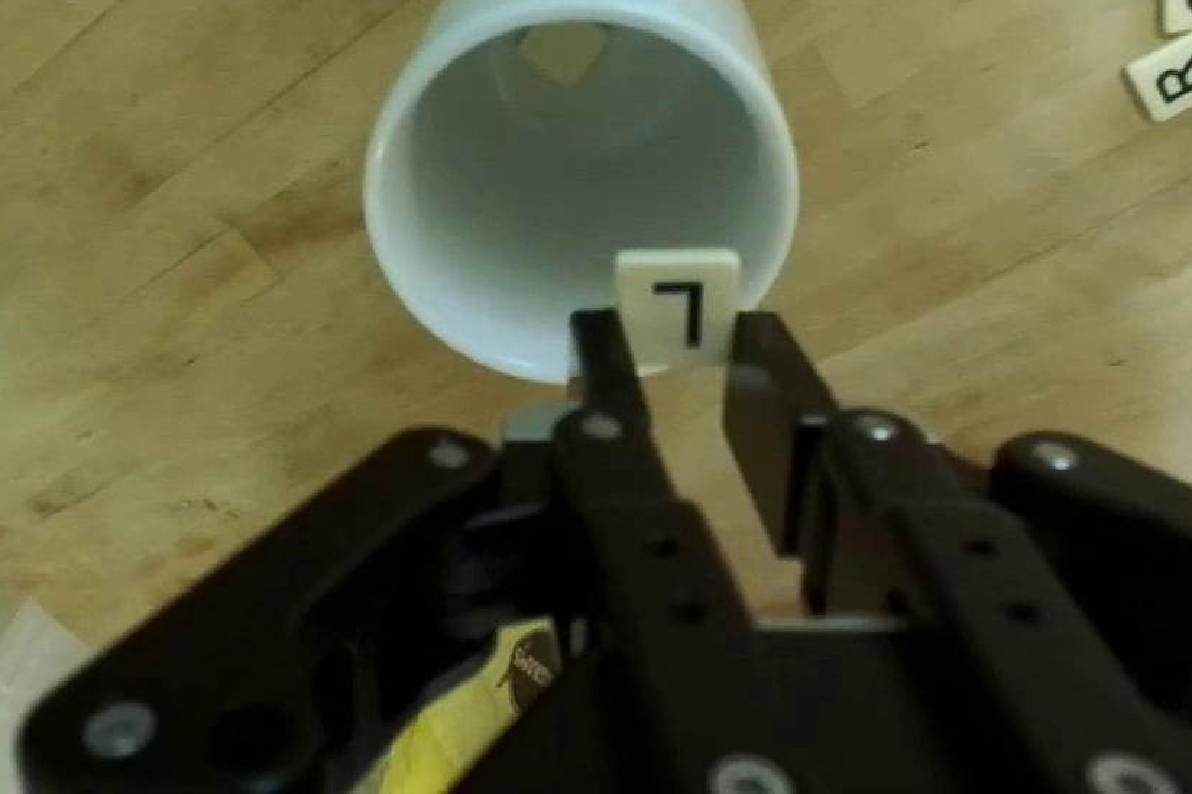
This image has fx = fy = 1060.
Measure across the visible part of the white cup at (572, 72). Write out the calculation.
Real size ≈ 6.7 cm
Edge pixels: (392, 86), (765, 59)
Apparent size = √((765 - 392)² + (86 - 59)²) = 374 px
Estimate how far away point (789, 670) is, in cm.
9.0
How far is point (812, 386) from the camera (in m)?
0.141
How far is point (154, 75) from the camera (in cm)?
30.8
